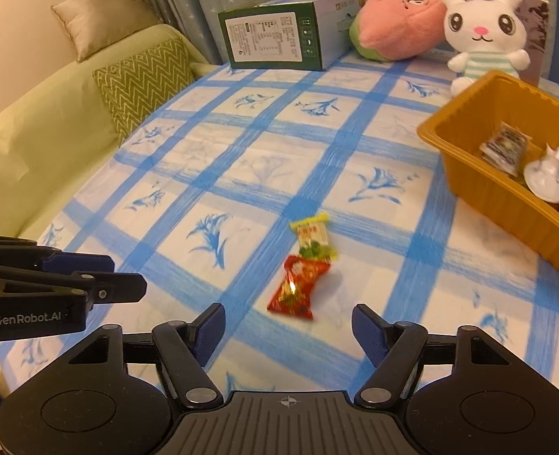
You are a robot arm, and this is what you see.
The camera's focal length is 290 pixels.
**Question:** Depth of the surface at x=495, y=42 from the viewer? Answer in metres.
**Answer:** I'd estimate 0.249 m.

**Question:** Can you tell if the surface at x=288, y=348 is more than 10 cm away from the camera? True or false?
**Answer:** True

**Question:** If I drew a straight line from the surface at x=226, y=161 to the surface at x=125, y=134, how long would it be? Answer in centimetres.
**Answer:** About 101.7 cm.

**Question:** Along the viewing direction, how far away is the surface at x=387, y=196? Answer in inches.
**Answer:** Roughly 10.1 in.

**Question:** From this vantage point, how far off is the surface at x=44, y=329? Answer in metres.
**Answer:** Roughly 0.089 m from the viewpoint.

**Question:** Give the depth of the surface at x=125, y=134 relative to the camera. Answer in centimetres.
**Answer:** 110.2 cm.

